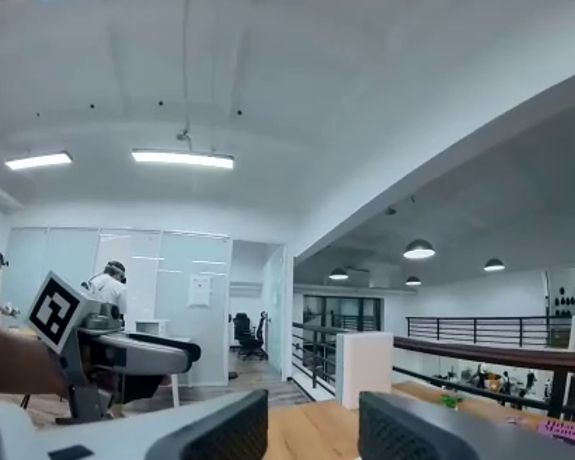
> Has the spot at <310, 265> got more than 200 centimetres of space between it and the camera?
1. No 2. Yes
2
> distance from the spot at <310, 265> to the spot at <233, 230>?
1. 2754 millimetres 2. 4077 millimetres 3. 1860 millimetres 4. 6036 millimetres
1
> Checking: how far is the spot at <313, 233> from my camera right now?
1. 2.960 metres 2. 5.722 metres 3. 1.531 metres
1
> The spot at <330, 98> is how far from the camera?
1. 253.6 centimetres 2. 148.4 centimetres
1
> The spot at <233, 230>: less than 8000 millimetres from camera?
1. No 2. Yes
2
